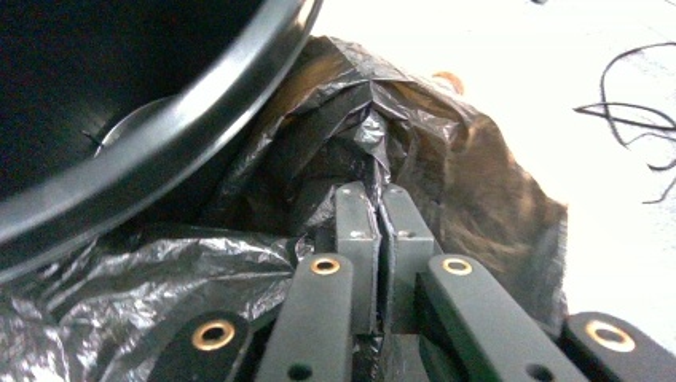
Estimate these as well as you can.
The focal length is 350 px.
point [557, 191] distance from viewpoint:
38 cm
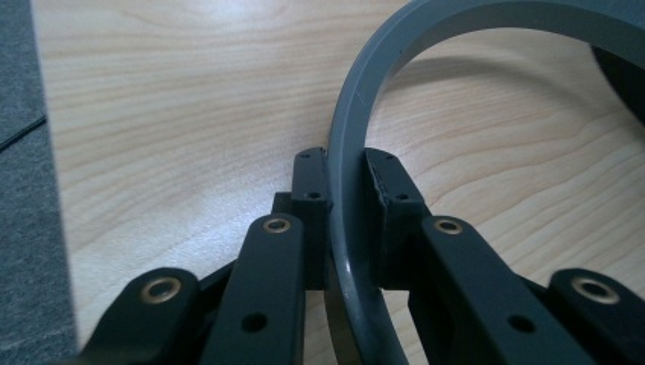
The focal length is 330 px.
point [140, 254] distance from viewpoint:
11 cm
